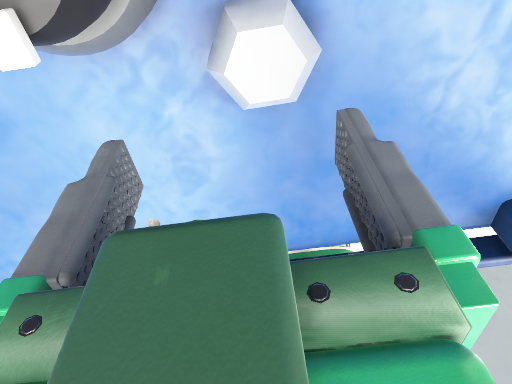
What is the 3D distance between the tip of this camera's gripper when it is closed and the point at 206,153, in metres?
0.14

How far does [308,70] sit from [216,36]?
0.06 meters

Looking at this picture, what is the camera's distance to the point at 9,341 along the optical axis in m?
0.07

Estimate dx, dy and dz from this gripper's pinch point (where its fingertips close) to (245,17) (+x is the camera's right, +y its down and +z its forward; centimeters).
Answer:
(0.4, -8.2, 3.8)

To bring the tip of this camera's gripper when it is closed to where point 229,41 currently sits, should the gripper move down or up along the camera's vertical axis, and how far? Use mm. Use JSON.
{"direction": "up", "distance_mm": 70}

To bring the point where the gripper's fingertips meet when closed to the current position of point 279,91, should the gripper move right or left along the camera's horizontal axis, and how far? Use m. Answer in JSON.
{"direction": "right", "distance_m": 0.026}

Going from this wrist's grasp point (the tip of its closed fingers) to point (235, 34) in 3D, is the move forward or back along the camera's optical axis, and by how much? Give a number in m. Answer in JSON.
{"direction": "forward", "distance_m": 0.038}

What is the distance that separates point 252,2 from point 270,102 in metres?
0.06

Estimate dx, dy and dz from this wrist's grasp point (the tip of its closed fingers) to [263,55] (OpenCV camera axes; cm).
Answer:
(1.5, -6.3, 4.5)

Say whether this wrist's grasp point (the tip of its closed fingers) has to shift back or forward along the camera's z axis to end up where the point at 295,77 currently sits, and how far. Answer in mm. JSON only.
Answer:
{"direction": "forward", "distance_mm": 55}

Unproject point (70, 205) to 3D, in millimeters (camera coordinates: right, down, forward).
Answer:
(-64, 5, 116)

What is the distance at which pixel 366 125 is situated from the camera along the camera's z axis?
13.2 centimetres

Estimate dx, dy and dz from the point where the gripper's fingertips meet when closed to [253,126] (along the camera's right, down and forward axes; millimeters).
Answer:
(8, -34, 117)

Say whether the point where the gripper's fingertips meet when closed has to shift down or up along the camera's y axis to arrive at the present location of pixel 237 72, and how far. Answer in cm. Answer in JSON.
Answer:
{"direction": "up", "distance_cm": 5.5}

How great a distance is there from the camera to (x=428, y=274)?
6.8cm

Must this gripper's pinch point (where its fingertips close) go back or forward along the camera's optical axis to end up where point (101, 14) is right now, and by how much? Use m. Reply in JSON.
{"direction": "forward", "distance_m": 0.022}

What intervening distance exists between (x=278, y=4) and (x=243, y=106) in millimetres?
67

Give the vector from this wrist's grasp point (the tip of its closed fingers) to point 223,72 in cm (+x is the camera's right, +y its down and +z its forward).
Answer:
(-1.0, -5.5, 5.1)

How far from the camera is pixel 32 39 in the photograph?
6.00 inches

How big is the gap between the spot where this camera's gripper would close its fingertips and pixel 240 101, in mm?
84
